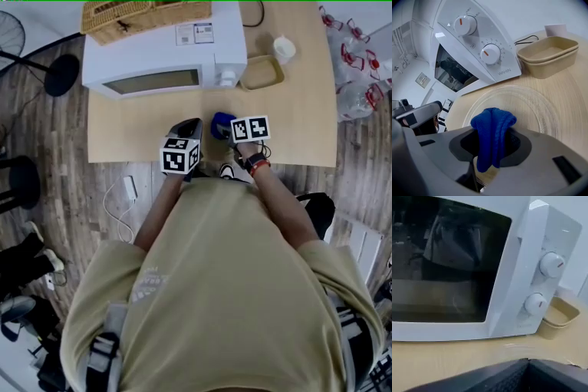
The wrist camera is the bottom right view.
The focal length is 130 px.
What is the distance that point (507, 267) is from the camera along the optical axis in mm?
183

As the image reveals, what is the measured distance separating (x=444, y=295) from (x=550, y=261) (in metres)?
0.16

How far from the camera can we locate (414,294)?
183mm

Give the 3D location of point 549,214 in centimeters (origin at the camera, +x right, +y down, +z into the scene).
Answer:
(7.6, -11.1, 15.6)

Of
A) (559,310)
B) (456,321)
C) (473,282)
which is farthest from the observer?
(559,310)

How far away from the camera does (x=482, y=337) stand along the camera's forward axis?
0.806 feet

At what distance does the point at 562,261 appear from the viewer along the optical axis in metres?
0.18

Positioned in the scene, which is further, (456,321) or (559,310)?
(559,310)

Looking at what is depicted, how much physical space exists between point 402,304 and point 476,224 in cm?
14.6

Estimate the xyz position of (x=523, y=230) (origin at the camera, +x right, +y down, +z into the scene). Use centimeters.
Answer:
(3.8, -8.0, 15.6)

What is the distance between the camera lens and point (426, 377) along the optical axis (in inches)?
7.17

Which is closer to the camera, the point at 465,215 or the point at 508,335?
the point at 465,215

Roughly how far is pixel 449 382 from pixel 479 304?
14.4 cm

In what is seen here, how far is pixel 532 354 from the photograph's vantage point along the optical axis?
24.8 cm

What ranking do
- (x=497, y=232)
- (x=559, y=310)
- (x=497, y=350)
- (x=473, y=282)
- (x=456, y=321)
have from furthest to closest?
(x=559, y=310) > (x=497, y=350) > (x=456, y=321) > (x=473, y=282) > (x=497, y=232)

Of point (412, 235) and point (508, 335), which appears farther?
point (508, 335)

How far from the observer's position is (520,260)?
0.17m

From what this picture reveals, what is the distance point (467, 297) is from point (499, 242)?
91 mm

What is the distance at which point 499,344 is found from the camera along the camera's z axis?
0.860ft

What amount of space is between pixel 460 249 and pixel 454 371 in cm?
17.7

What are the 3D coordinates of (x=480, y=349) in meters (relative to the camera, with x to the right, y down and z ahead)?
(-0.019, 0.102, 0.246)

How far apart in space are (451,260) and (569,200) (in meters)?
1.29

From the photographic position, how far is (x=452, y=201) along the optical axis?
0.442 feet
